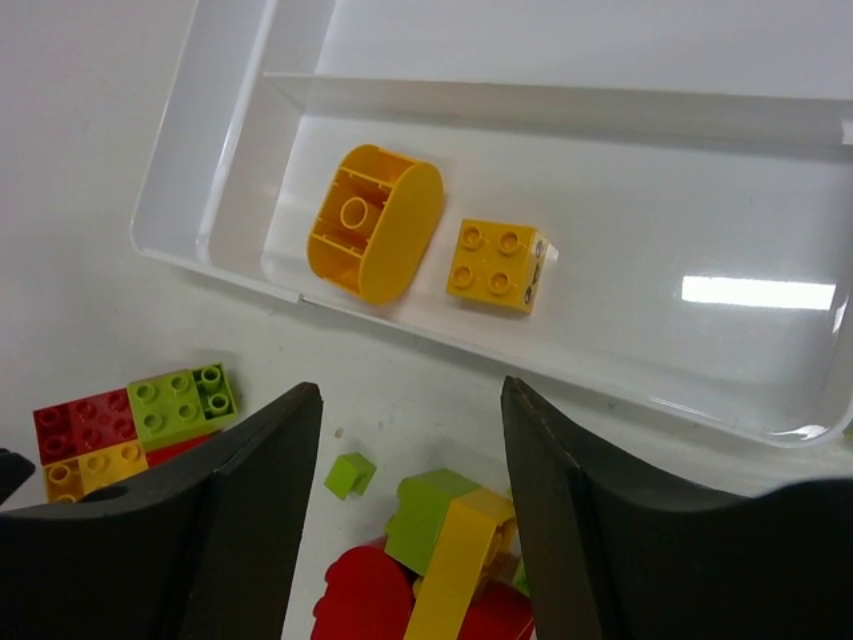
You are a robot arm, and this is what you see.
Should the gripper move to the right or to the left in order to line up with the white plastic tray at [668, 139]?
Right
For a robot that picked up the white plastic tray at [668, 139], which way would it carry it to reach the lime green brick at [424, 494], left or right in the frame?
Left
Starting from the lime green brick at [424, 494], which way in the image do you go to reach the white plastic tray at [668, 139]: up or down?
Up
